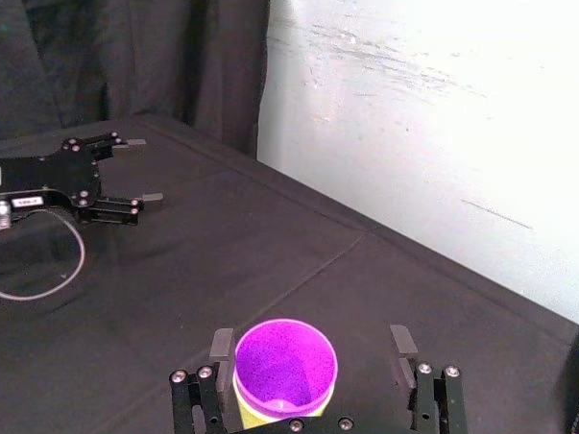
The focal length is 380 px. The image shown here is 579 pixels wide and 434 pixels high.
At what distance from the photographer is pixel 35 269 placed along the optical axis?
1.334 feet

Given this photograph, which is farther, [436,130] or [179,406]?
[436,130]

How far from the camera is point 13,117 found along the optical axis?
2.214 feet

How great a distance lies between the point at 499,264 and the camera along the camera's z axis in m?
0.70

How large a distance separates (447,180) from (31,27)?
2.565 feet

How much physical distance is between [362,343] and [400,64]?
0.55 m

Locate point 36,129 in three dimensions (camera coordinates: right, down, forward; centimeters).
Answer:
(-47.7, -16.5, 70.3)

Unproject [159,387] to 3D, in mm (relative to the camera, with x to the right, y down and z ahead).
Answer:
(-107, 140, 308)

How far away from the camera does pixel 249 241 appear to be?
48.1 centimetres

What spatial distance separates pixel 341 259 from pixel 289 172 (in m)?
0.60

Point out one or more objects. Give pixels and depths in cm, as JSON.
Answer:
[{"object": "purple cup", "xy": [285, 366], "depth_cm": 27.0}]

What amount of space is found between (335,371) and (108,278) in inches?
11.33

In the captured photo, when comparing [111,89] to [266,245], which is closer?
[266,245]

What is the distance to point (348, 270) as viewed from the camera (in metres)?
0.45

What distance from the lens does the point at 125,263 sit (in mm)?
428

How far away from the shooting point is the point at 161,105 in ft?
2.72

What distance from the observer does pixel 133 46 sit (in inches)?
29.60

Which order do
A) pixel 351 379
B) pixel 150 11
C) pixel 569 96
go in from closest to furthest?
pixel 351 379
pixel 569 96
pixel 150 11
